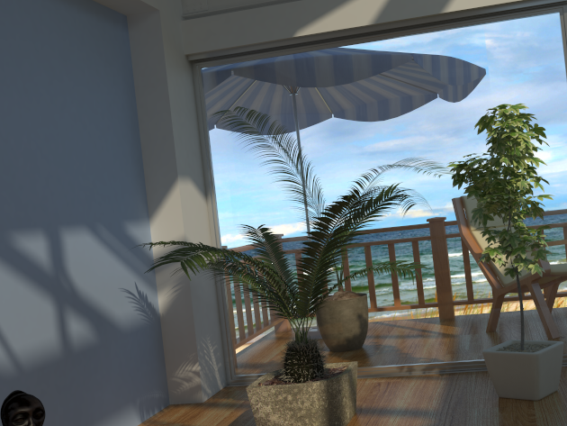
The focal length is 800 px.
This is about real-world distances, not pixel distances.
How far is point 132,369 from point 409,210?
1.76 metres

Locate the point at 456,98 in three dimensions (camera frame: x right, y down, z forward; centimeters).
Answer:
(98, -65, 447)

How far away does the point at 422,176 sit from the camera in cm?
453

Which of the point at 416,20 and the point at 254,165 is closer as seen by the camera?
the point at 416,20

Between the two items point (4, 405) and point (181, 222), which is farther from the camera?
point (181, 222)

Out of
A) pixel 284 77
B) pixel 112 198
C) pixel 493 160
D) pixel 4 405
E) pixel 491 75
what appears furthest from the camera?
pixel 284 77

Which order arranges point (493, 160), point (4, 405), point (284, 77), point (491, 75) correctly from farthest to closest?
point (284, 77)
point (491, 75)
point (493, 160)
point (4, 405)

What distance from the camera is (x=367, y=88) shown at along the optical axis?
4.61 m

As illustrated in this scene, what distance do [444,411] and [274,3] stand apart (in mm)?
2501

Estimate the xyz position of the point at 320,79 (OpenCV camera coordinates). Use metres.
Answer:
(0.22, -0.78, 4.68)

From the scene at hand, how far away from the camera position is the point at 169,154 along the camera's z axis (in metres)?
4.49

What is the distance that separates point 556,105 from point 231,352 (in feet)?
7.79

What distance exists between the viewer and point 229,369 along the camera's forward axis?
15.9 ft

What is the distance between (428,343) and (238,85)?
1897 mm

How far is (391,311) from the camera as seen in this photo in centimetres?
461

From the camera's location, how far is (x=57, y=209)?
363cm

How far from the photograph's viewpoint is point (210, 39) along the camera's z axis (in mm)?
4719

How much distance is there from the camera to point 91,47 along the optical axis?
4.09 meters

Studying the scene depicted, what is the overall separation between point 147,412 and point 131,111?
1.63 meters

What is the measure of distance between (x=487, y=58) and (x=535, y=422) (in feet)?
6.76

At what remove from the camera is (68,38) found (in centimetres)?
388

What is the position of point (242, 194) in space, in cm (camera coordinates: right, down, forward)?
(-25, -11, 482)

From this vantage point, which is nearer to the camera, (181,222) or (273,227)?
(181,222)
